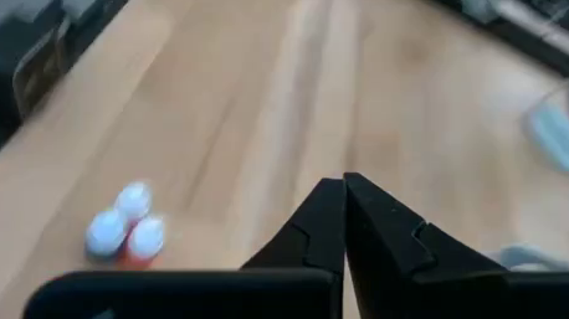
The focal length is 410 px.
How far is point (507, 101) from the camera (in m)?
0.542
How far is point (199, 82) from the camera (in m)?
0.327
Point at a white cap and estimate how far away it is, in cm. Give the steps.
Pixel: (107, 230)
Opposite edges: (90, 225), (123, 241)
Size in the image = √((123 - 90)² + (241 - 225)²) = 37 px
Actual size ≈ 1.8 cm
Depth = focal length · actual size / size in the image = 410 · 1.8 / 37 = 19.9 cm
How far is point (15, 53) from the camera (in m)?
0.214
